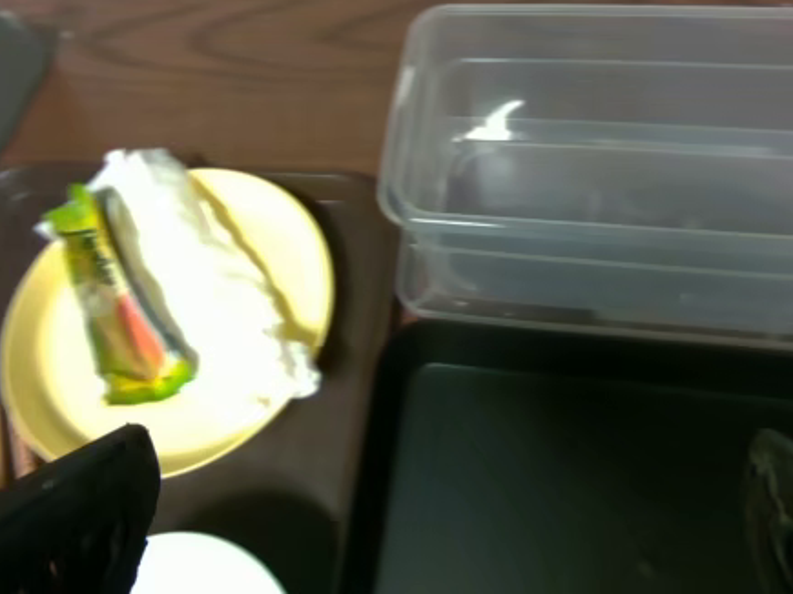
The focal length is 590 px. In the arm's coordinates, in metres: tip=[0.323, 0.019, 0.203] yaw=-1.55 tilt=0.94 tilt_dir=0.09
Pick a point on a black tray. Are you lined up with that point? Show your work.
Black tray: at (558, 441)
Going straight down, the gripper lands at: (486, 555)
Offset right in the image ~ 0.038 m
Offset up in the image ~ 0.052 m
Image right, in the arm's axes = (cos(yaw), sin(yaw)) = (cos(-1.55), sin(-1.55)) = (0.021, -1.000)
Image up, in the arm's axes = (-sin(yaw), cos(yaw)) = (1.000, 0.021)
Move = offset right * image right + offset up * image up = 0.038 * (0.021, -1.000) + 0.052 * (1.000, 0.021) = (0.053, -0.037) m
New position = tip + move = (0.323, 0.019) + (0.053, -0.037) = (0.376, -0.018) m
Distance to move = sqrt(0.053**2 + (-0.037)**2) = 0.065 m
Lined up (within 0.02 m)? 0.065 >= 0.02, so no
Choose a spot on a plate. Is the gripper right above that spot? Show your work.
Plate: at (48, 378)
Going straight down, the gripper lands at: (486, 555)
Offset right in the image ~ -0.242 m
Offset up in the image ~ 0.088 m
Image right, in the arm's axes = (cos(yaw), sin(yaw)) = (cos(-1.55), sin(-1.55)) = (0.021, -1.000)
Image up, in the arm's axes = (-sin(yaw), cos(yaw)) = (1.000, 0.021)
Move = offset right * image right + offset up * image up = -0.242 * (0.021, -1.000) + 0.088 * (1.000, 0.021) = (0.083, 0.244) m
New position = tip + move = (0.323, 0.019) + (0.083, 0.244) = (0.406, 0.263) m
Distance to move = sqrt(0.083**2 + 0.244**2) = 0.258 m
Lined up (within 0.02 m)? 0.258 >= 0.02, so no
